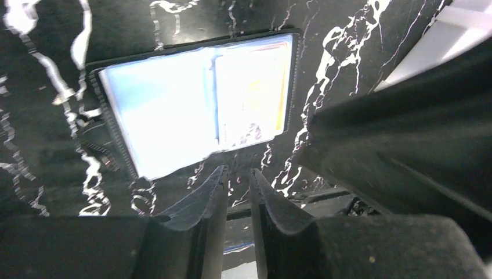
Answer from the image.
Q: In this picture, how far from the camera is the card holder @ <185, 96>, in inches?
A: 7.2in
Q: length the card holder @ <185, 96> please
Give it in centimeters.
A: 15.8cm
